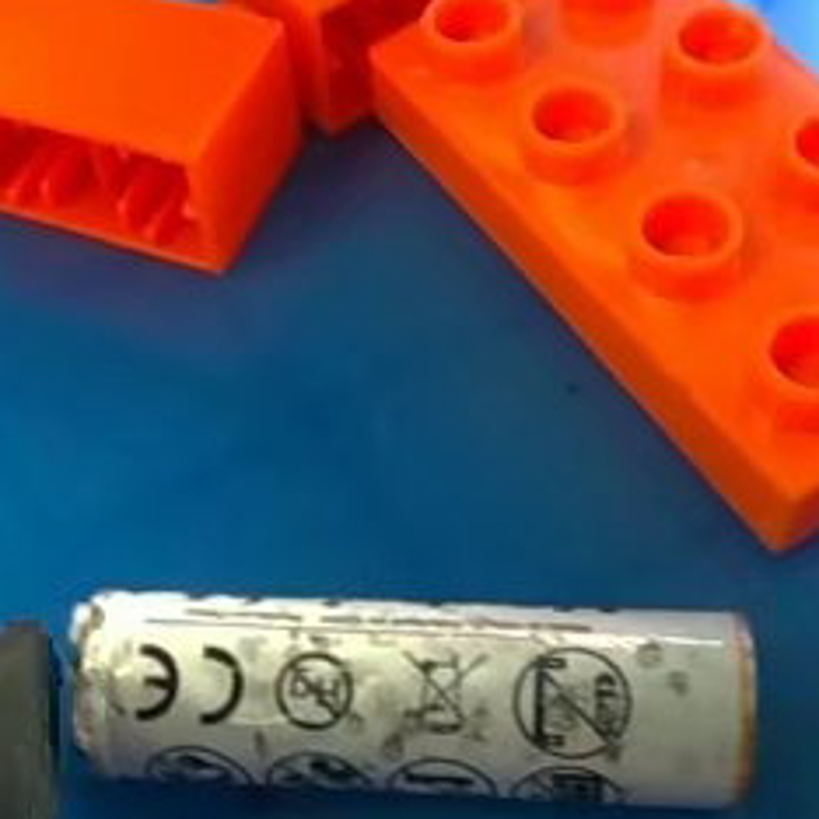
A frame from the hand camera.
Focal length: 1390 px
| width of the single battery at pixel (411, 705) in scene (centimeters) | 1.3 |
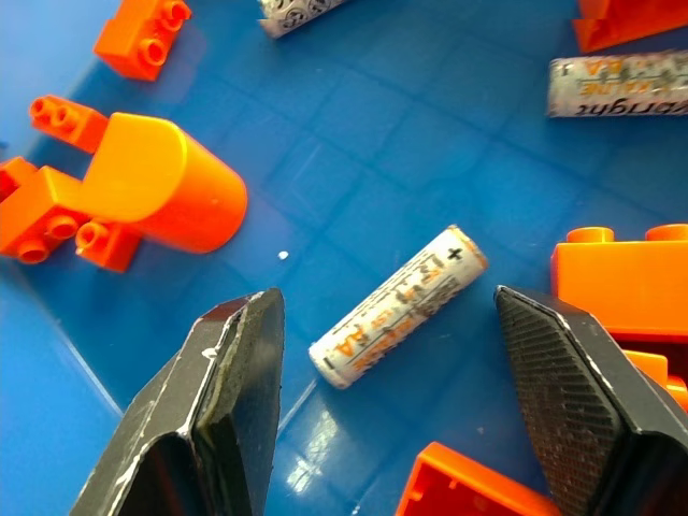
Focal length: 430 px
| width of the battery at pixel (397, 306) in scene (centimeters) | 1.3 |
